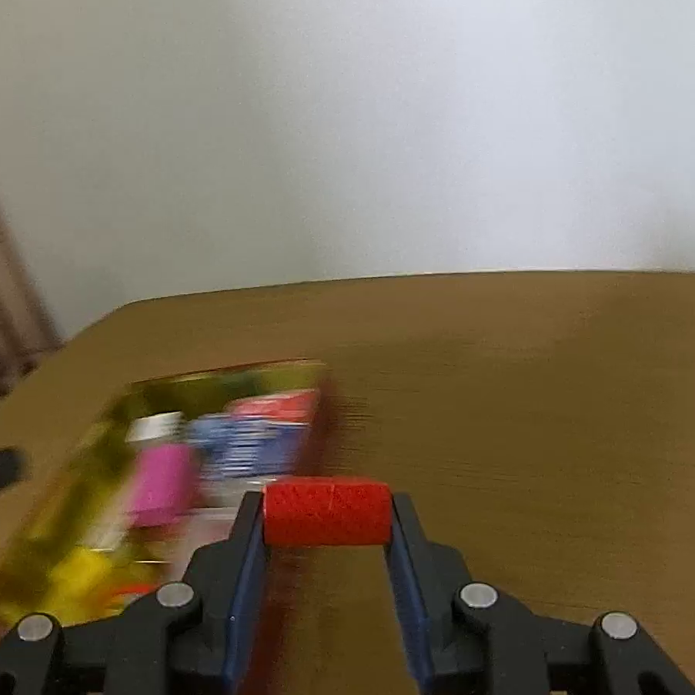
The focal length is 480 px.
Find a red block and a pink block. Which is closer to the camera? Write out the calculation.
Red block: pixel (305, 508), depth: about 11.0 cm
Pink block: pixel (164, 480), depth: about 30.1 cm
Compare the depths: 11.0 < 30.1
Closer to the camera: red block
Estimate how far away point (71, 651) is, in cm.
6.5
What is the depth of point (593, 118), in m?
0.396
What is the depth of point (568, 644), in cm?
6.6
